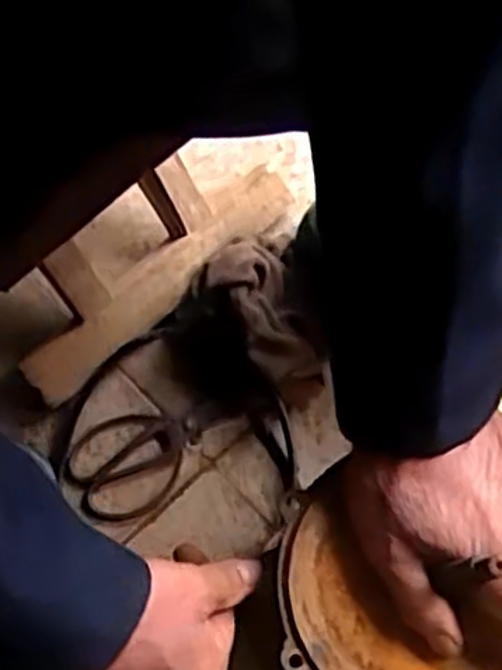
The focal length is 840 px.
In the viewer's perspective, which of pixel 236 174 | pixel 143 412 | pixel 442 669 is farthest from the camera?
pixel 236 174

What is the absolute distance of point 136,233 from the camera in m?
0.846

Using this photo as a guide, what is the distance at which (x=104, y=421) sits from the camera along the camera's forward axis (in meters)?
0.763

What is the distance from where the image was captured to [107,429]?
76.1cm

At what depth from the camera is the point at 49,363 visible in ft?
2.430

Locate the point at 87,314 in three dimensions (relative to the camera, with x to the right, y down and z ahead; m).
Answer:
(-0.146, -0.018, 0.752)

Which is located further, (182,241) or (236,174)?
(236,174)

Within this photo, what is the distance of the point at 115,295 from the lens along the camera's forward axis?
75.3 cm

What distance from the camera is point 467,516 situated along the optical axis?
403 mm

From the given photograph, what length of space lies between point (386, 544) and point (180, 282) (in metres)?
0.436

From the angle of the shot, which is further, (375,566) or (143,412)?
(143,412)

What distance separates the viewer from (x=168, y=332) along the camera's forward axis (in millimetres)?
789

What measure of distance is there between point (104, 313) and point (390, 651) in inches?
17.16

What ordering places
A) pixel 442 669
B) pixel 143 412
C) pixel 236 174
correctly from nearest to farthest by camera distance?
pixel 442 669
pixel 143 412
pixel 236 174

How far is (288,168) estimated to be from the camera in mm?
873

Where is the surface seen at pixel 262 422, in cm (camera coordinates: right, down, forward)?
(1.0, 8.0, 76.7)

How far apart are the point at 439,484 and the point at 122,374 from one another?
1.411 ft

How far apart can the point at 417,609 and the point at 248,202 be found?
494 mm

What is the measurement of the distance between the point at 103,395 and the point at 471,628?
43.7 centimetres

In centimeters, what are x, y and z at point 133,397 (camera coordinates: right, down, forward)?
(-10.9, 5.8, 77.6)

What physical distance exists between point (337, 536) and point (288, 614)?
0.048m

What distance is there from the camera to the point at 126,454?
0.759m
